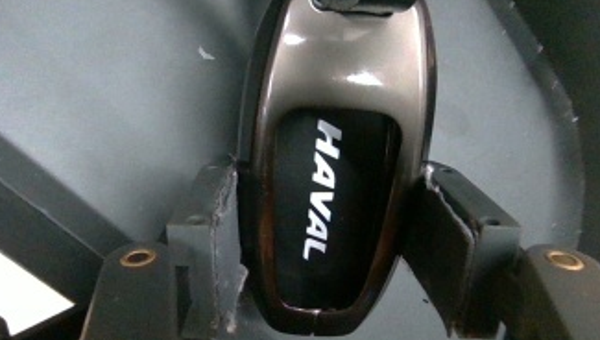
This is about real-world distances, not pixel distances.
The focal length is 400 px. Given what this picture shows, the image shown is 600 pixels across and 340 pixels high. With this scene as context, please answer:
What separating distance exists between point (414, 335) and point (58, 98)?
0.134m

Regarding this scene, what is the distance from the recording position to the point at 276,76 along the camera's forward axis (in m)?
0.070

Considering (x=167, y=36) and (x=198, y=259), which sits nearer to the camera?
(x=198, y=259)

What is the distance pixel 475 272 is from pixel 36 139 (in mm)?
100

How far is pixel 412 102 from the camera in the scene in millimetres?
72

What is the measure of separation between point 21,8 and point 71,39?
0.012 metres

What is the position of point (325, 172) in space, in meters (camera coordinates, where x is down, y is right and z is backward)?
(0.001, 0.005, -0.081)

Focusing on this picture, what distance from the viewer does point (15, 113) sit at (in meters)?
0.092

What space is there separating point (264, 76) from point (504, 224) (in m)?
0.048

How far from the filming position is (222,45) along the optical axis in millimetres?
110

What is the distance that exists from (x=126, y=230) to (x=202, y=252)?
0.049 meters

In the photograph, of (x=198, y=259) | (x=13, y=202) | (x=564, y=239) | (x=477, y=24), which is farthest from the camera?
(x=564, y=239)

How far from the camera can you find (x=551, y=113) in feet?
0.521

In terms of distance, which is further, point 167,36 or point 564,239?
point 564,239

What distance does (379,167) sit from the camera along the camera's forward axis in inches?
3.15

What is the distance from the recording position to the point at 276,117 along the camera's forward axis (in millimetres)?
74

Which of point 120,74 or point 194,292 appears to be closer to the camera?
point 194,292

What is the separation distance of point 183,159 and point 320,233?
0.045m

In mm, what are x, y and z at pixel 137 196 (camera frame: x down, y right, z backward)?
(7, -43, -104)

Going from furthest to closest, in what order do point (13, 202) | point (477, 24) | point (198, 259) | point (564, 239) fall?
point (564, 239) → point (477, 24) → point (13, 202) → point (198, 259)

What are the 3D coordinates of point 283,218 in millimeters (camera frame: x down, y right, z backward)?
(10, -4, -85)

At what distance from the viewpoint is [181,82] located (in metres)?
0.107

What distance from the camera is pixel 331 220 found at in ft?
0.281
